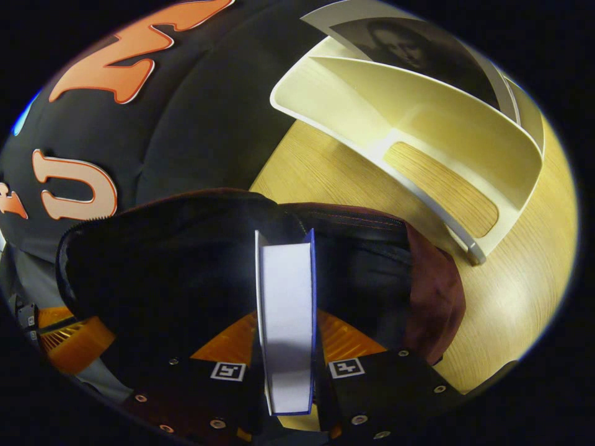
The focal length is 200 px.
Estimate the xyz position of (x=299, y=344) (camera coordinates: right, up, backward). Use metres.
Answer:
(0.003, -0.082, -0.099)

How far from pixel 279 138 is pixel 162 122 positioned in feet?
0.989

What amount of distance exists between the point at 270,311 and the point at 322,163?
333 millimetres

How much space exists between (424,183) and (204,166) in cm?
45.7

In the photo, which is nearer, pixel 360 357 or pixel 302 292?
pixel 360 357

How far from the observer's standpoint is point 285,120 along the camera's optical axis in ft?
1.458

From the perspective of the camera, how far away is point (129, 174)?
322 mm

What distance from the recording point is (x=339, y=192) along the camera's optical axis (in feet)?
1.054

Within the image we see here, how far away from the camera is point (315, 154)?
1.283 feet

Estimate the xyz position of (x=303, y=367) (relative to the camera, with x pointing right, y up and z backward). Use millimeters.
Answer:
(7, -102, -93)

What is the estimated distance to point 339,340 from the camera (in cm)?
9.4

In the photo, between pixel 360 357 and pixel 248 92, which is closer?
pixel 360 357

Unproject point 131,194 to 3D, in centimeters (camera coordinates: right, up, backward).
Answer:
(-40.9, 8.7, -36.2)

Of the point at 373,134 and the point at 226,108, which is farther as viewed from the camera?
the point at 226,108

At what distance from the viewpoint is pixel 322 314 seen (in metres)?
0.128

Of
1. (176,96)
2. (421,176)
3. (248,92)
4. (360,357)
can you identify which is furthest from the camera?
(248,92)

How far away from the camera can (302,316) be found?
0.106 metres

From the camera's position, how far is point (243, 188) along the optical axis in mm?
564

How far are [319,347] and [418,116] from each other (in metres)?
0.313

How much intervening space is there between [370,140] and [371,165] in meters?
0.049

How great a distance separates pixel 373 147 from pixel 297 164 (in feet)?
0.692

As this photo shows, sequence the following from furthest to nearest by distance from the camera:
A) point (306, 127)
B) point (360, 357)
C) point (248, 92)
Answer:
point (306, 127) → point (248, 92) → point (360, 357)

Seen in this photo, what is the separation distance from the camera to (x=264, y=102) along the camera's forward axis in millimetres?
371
